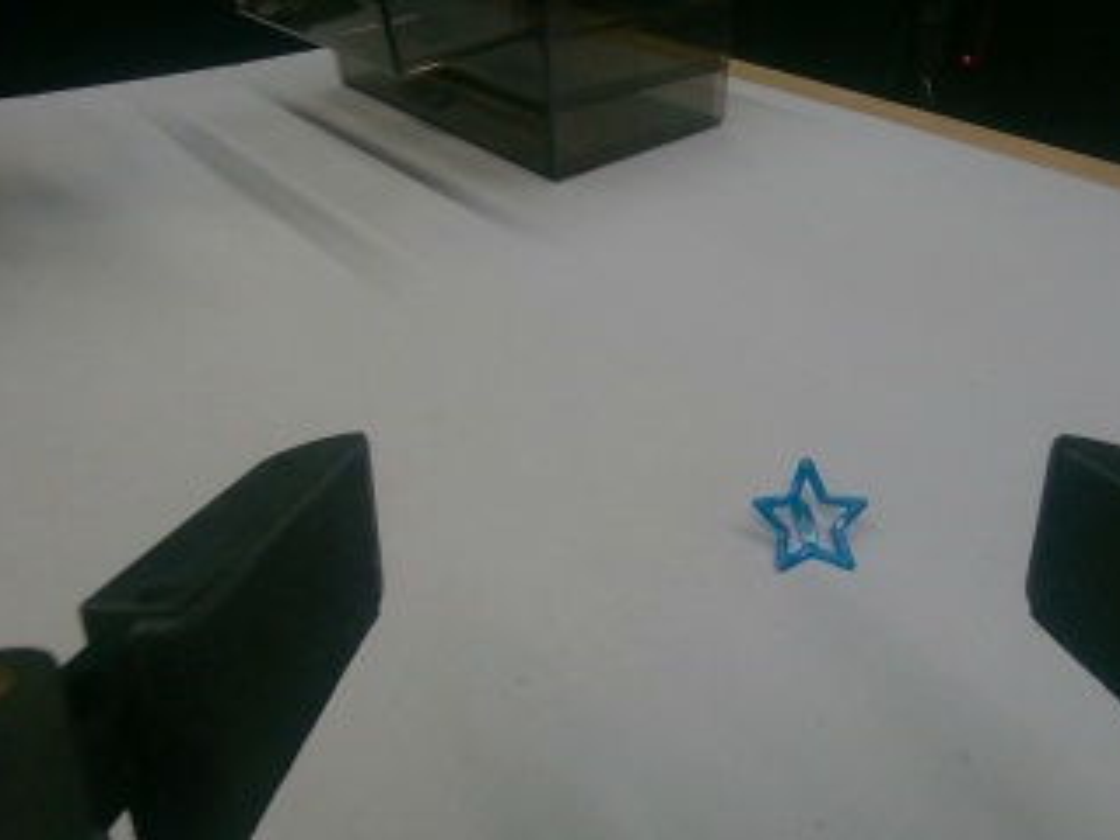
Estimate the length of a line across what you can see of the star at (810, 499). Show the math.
Real span ≈ 2.7 cm
Endpoints: (808, 460), (813, 557)
Apparent span = sqrt((813 - 808)^2 + (557 - 460)^2) = 97 px
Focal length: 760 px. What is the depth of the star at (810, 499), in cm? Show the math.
Depth = focal length * real span / apparent span = 760 * 2.7 / 97 = 21.2 cm
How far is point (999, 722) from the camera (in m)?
0.165
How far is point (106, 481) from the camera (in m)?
0.223
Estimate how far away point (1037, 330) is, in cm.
29.2
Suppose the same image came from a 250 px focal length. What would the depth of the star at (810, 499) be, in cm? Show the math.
Depth = focal length * real span / apparent span = 250 * 2.7 / 97 = 7.0 cm
